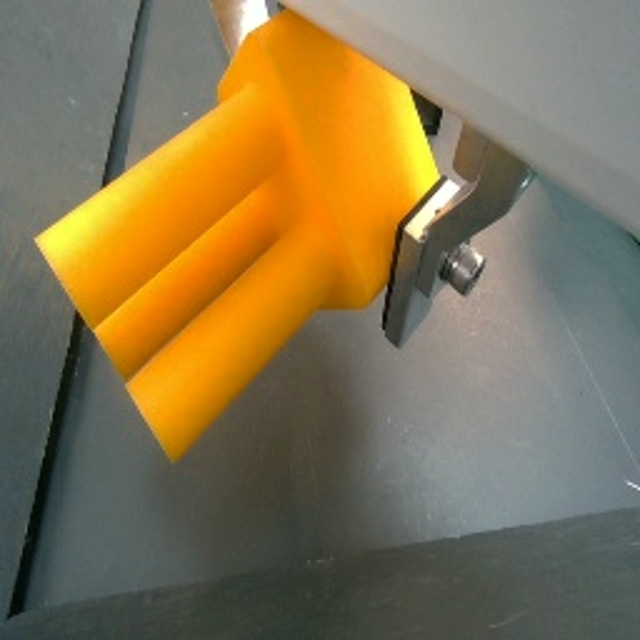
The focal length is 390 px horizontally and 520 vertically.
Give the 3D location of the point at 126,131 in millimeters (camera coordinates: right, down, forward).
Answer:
(-132, -100, 273)

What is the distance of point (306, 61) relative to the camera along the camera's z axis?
10.7 centimetres

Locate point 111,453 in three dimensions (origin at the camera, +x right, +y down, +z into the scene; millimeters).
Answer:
(-86, 43, 165)

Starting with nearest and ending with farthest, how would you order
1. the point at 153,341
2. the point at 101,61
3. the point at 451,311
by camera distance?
the point at 153,341
the point at 451,311
the point at 101,61

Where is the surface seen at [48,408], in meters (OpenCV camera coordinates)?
(-0.111, 0.028, 0.163)

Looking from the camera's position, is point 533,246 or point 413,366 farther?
point 533,246

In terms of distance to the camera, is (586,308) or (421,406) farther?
(586,308)

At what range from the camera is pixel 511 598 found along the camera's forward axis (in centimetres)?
11.7

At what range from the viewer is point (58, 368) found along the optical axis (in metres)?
0.171

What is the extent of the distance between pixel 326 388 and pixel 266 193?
0.275 feet

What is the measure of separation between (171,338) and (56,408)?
10.0 cm

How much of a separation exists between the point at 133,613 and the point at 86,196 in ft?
0.559

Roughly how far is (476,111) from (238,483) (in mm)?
136

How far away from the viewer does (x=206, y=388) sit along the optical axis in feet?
0.331

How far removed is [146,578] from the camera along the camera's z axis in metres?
0.144

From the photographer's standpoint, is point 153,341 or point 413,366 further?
point 413,366

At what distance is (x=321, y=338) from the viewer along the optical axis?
0.197m

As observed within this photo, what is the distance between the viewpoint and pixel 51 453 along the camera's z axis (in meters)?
0.164

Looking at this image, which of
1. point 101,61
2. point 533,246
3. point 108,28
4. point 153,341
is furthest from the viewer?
point 108,28

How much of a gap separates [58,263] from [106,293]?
11 mm

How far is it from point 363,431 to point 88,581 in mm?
116

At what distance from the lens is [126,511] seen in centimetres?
15.5

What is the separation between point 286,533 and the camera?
153 millimetres
